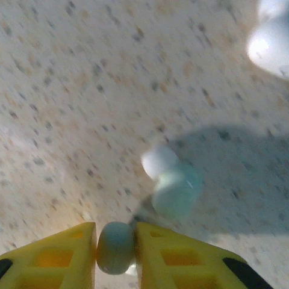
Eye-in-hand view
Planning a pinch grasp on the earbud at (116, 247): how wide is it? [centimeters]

To fit around the earbud at (116, 247), the fingers should spread 1.4 centimeters.

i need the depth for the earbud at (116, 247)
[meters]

The camera is separated from the earbud at (116, 247) by 0.084 meters.

